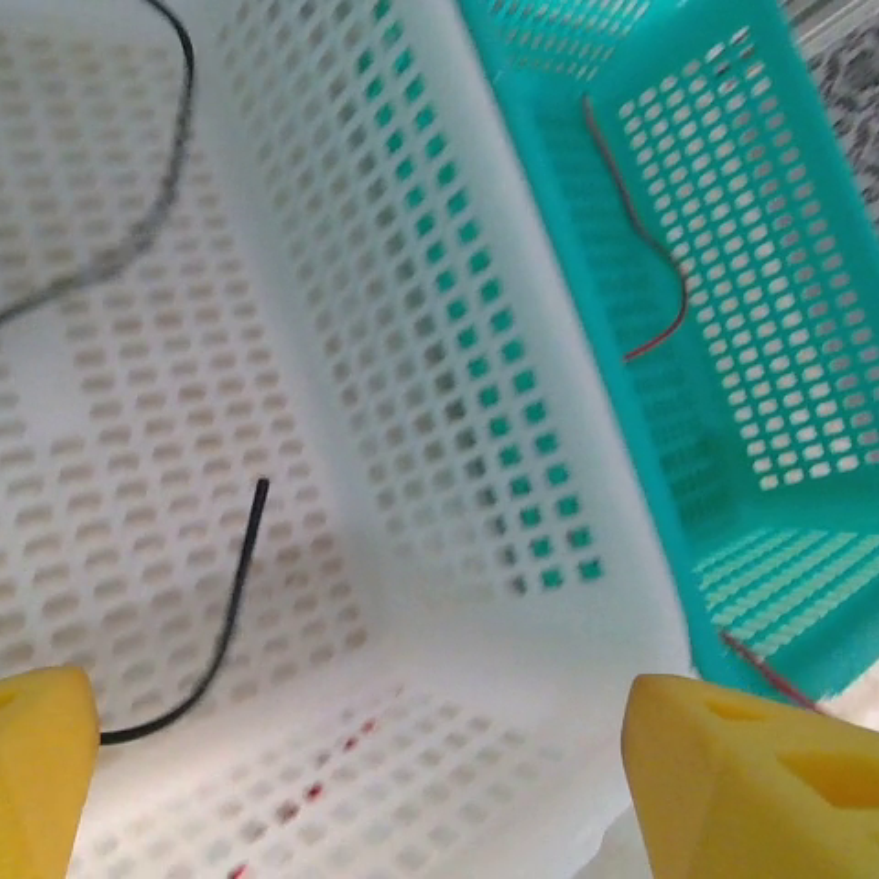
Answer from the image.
- How much lateral travel brings the tool tip in line with the teal basket at (788, 429)?
(1) left 24.5 centimeters (2) right 24.5 centimeters
- 2
- Tell me the gap between the fingertips and the white basket at (39, 508).
(1) 16.3 centimeters (2) 11.5 centimeters
- 1
- How much does the wrist need to advance for the fingertips to be even with the teal basket at (788, 429)?
(1) 14.8 centimeters (2) 30.4 centimeters
- 2
